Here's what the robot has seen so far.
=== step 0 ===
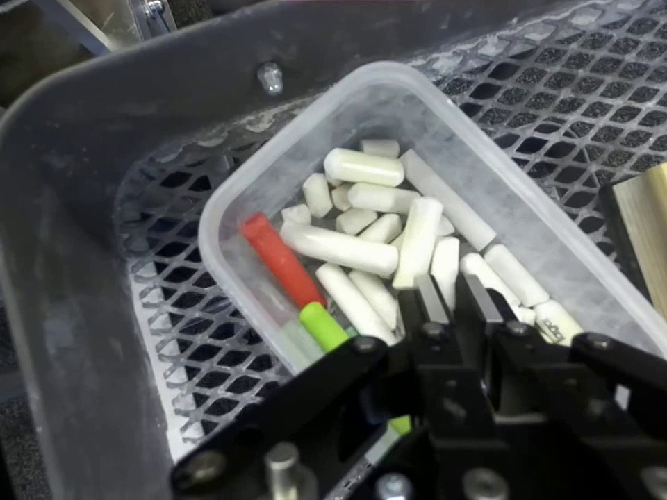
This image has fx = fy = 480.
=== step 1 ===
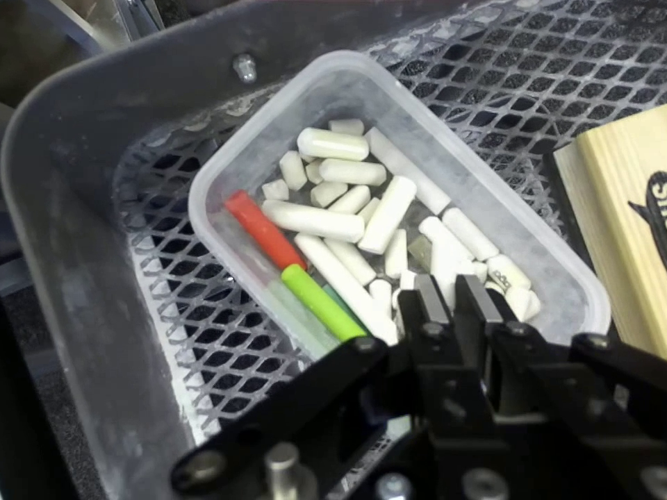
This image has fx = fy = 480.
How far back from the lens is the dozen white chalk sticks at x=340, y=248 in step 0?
0.169 m
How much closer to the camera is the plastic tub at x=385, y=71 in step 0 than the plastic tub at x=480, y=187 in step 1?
0.028 m
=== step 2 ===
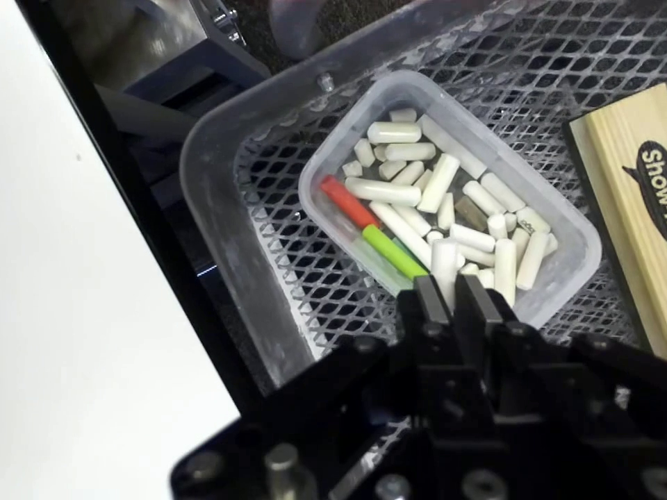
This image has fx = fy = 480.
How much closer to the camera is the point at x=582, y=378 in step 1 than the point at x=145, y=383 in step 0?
0.083 m
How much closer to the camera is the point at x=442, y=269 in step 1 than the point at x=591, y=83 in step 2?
0.063 m
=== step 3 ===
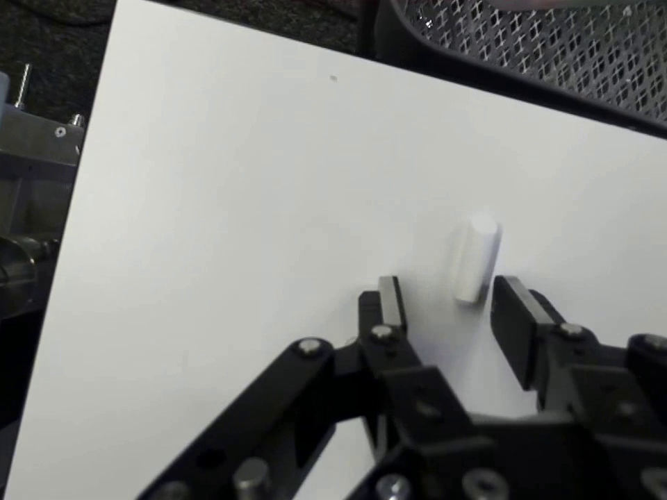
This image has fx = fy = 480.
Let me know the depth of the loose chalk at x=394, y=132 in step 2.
0.257 m
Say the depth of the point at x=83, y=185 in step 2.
0.222 m
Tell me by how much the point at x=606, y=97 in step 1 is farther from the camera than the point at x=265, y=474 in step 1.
0.130 m
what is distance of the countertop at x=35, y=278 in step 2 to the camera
0.233 m
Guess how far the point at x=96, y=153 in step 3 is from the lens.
0.171 m
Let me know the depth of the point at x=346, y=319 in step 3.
0.172 m
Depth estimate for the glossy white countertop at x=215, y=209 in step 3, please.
0.171 m
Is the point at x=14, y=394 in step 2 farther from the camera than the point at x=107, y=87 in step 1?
yep
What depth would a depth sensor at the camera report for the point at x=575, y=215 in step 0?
0.186 m
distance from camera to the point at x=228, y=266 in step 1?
0.167 m
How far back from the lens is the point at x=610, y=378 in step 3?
0.096 m
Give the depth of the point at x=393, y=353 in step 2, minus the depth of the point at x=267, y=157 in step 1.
-0.071 m
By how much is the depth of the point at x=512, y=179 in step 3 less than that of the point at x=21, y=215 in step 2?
0.063 m
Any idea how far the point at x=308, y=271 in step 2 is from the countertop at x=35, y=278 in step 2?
0.141 m
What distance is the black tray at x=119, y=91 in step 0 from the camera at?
0.148 m
